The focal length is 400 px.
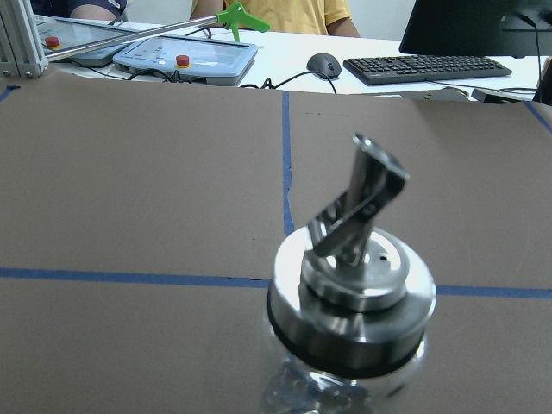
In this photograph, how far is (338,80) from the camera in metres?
0.95

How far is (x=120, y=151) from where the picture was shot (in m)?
0.47

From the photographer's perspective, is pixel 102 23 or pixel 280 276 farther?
pixel 102 23

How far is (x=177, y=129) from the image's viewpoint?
0.52 m

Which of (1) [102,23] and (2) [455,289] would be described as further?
(1) [102,23]

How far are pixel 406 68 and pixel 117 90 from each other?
71.7 cm

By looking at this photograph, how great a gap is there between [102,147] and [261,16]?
1003 millimetres

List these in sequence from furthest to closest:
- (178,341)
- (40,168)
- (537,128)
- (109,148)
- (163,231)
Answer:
(537,128), (109,148), (40,168), (163,231), (178,341)

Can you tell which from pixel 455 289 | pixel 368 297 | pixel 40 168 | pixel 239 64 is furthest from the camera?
pixel 239 64

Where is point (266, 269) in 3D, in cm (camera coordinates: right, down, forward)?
(-0.9, 5.5, 34.3)

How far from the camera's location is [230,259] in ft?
1.15

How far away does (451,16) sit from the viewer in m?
0.69

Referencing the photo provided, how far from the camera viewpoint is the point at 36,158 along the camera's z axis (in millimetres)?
447

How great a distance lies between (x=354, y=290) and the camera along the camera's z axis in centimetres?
11.6

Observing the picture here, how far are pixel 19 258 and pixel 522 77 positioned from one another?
1.20 m

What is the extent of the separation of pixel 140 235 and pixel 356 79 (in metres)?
0.76

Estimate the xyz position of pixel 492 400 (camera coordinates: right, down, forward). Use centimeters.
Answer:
(14.4, 13.1, 26.6)

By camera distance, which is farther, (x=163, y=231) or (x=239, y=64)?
(x=239, y=64)

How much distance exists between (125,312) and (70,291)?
0.05m

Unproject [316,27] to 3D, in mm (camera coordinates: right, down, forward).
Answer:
(132, -603, 1347)

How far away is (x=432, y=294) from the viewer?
12.9 centimetres

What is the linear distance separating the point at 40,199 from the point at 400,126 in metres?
0.46

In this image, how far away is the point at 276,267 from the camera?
0.13 meters
